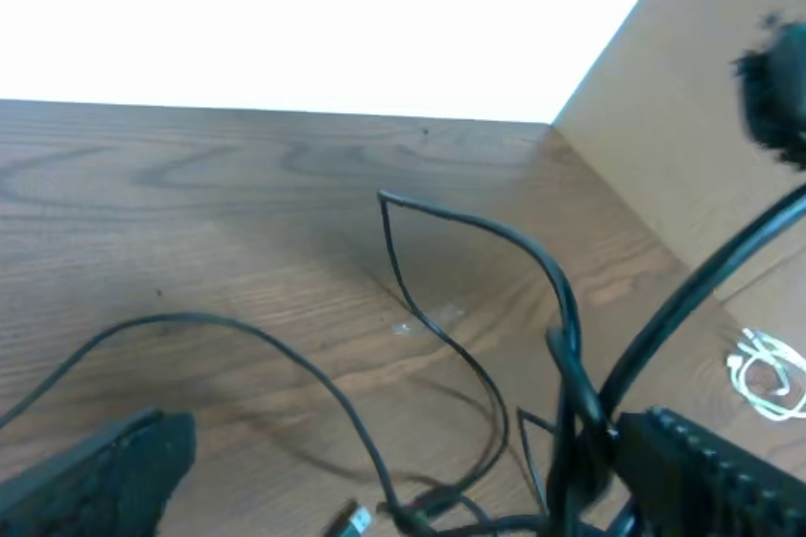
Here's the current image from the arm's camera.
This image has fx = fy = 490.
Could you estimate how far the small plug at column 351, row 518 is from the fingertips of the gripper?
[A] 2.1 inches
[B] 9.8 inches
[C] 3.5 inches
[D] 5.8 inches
[B] 9.8 inches
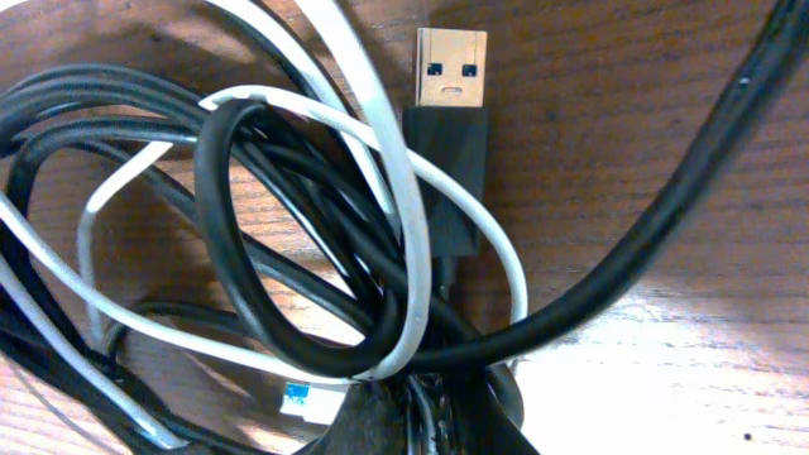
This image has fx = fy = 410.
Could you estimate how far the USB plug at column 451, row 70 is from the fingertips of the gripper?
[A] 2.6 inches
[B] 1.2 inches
[A] 2.6 inches
